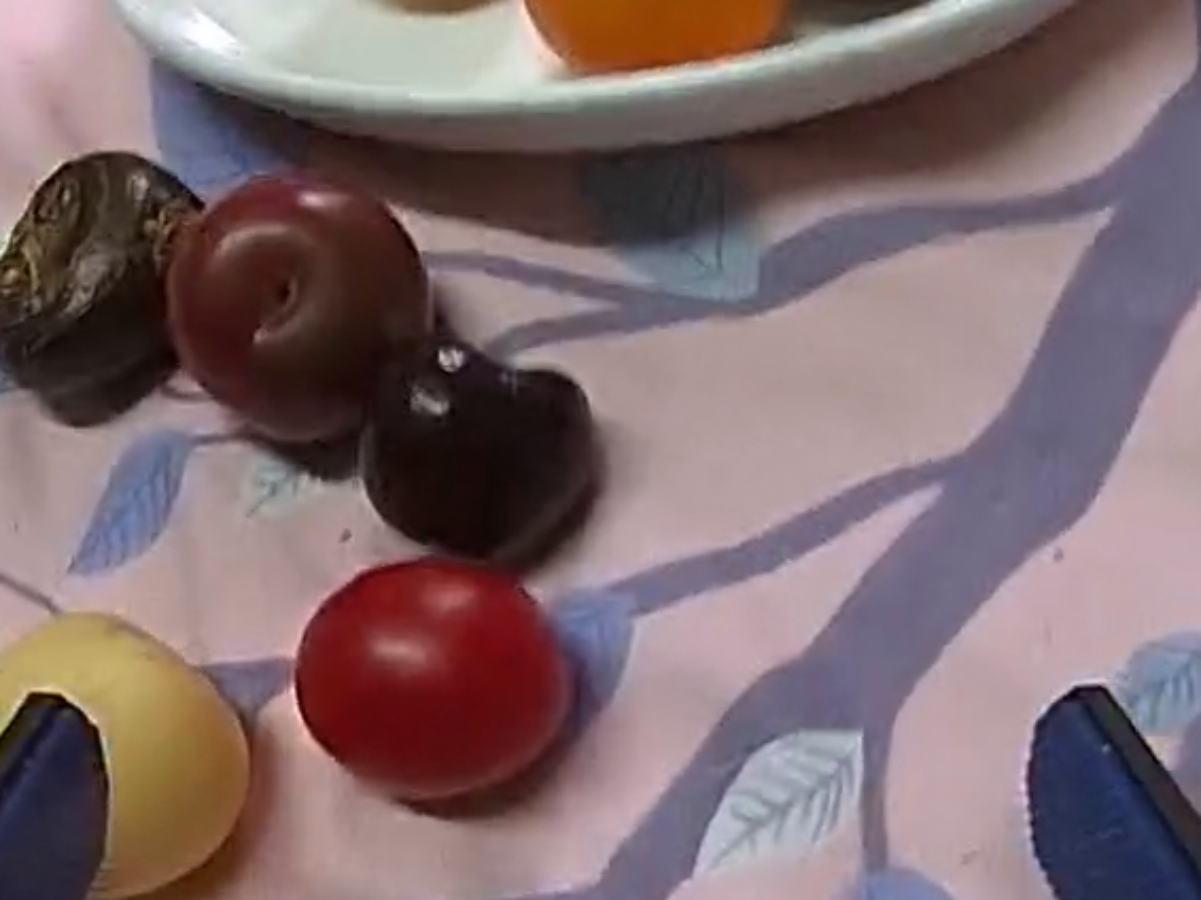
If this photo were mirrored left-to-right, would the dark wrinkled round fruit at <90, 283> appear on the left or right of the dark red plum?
Right

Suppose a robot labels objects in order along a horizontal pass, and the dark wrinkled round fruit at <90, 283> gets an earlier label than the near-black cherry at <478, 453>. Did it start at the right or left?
Left

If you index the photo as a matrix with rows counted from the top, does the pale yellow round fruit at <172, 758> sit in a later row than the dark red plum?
Yes

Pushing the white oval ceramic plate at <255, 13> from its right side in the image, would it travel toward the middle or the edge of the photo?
The edge

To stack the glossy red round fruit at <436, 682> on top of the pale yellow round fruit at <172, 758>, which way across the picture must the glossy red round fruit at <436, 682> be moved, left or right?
Left

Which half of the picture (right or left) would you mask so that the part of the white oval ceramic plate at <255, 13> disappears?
Left

